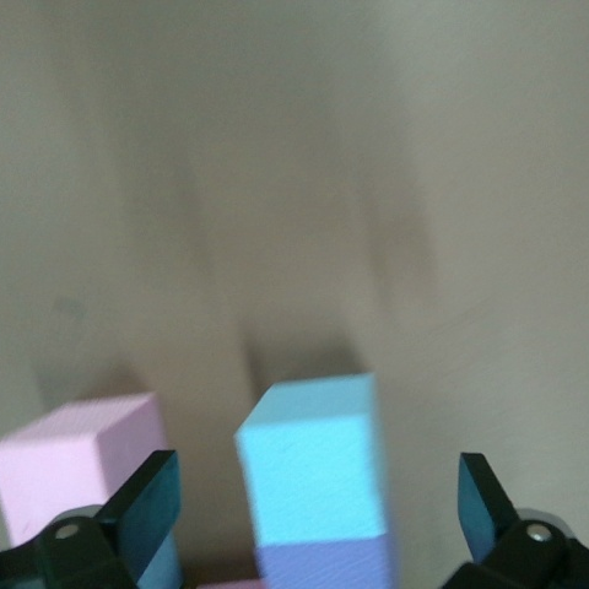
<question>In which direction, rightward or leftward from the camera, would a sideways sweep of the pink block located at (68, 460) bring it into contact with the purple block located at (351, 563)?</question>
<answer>Rightward</answer>
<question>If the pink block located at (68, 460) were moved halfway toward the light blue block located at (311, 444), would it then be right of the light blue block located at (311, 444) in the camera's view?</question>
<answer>No</answer>
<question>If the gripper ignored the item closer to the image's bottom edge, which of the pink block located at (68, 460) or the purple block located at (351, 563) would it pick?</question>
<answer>The pink block</answer>
